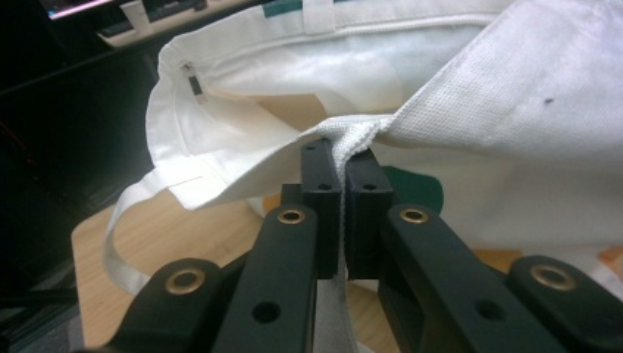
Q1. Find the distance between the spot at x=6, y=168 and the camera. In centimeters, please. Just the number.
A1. 115.9

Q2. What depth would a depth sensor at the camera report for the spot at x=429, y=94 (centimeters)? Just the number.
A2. 11.0

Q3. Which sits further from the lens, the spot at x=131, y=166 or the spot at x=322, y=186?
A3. spot at x=131, y=166

